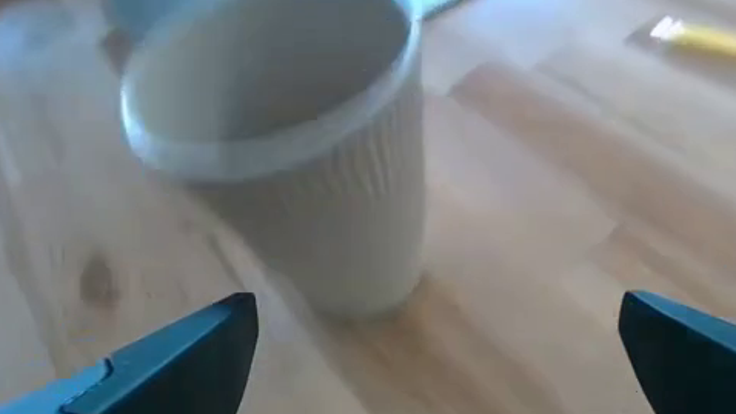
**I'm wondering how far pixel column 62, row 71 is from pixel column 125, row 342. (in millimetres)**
275 millimetres.

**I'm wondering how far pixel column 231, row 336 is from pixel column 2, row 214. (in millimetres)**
289 millimetres.

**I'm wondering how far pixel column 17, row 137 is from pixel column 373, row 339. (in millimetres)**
310 millimetres.

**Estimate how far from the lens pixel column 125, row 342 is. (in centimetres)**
23 centimetres.

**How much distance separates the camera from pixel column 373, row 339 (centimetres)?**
20 centimetres.

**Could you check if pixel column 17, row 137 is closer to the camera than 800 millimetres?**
Yes.

